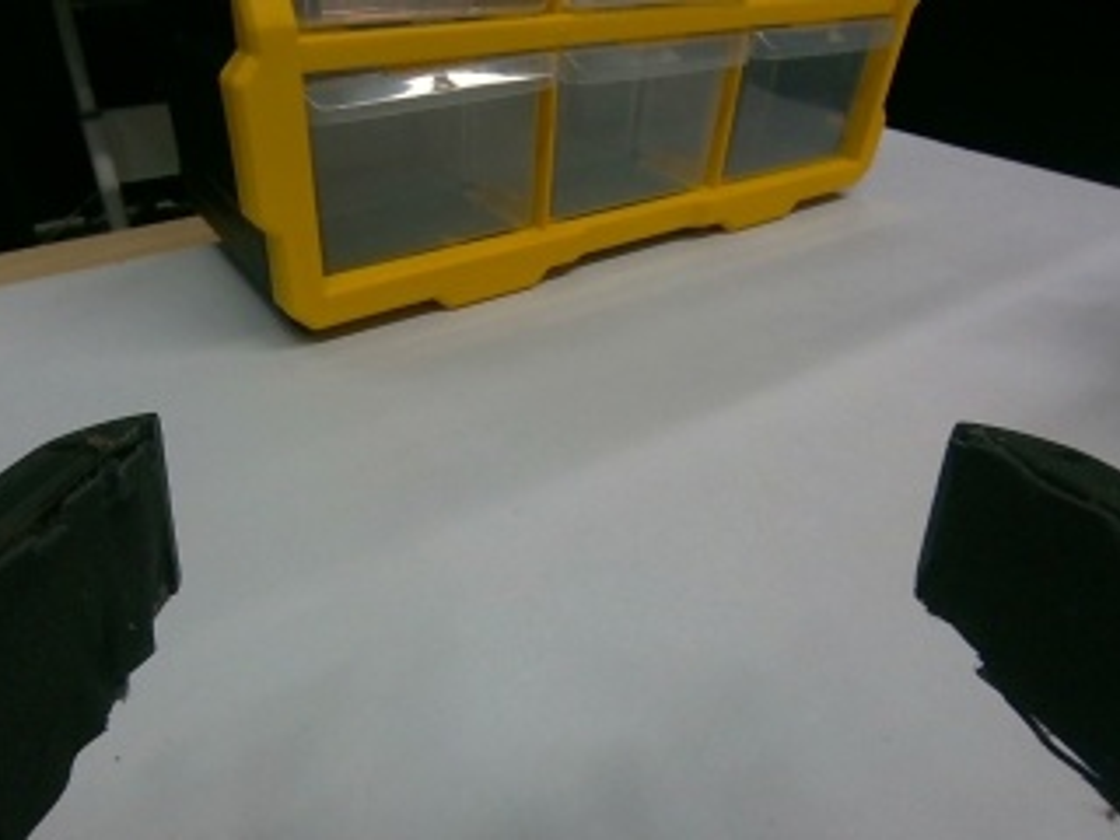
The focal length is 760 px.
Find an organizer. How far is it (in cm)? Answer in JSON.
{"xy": [435, 145], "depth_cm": 31.8}
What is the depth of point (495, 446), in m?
0.271
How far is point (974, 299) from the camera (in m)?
0.378
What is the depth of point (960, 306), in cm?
37.1
